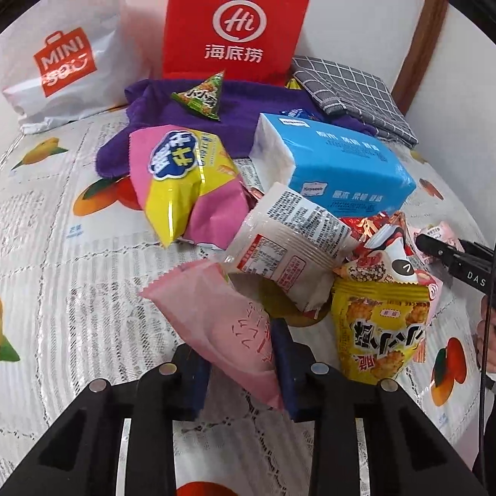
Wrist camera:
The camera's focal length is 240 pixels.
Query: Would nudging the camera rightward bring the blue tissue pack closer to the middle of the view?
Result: Yes.
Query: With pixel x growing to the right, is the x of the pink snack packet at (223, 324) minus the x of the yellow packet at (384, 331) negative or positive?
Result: Negative.
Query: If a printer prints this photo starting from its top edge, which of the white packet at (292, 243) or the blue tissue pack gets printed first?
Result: The blue tissue pack.
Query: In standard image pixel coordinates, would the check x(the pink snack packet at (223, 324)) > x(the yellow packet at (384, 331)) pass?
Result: No.
